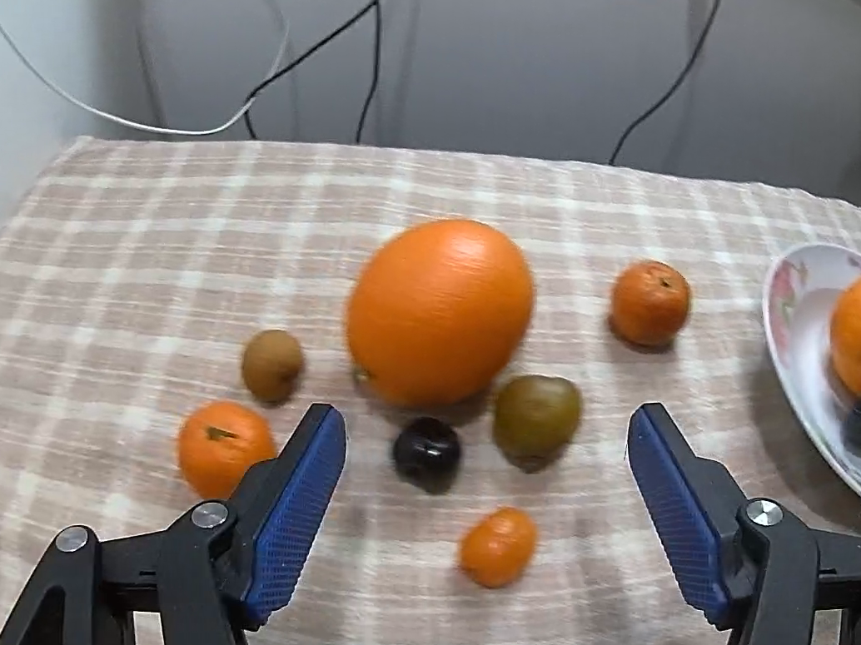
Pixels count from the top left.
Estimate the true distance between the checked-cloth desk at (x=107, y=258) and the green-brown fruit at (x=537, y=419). 23 centimetres.
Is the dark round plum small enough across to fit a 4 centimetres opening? Yep.
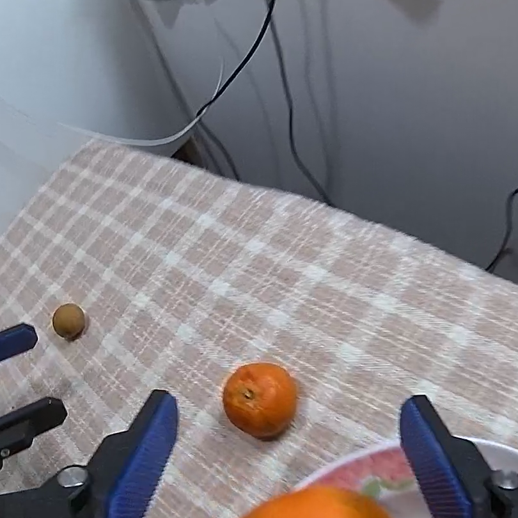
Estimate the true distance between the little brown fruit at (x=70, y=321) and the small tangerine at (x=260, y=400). 17 centimetres.
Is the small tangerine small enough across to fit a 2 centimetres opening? Nope.
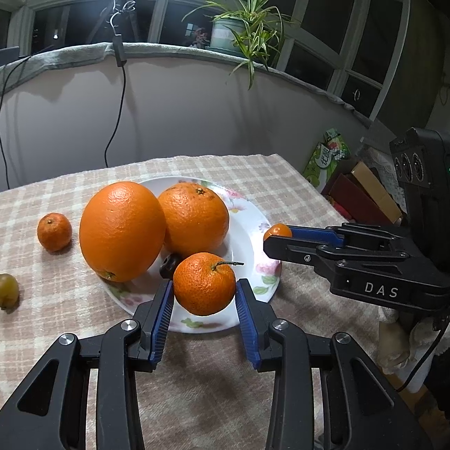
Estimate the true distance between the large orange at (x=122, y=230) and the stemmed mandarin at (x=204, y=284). 6 centimetres.
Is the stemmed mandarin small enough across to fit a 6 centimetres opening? Yep.
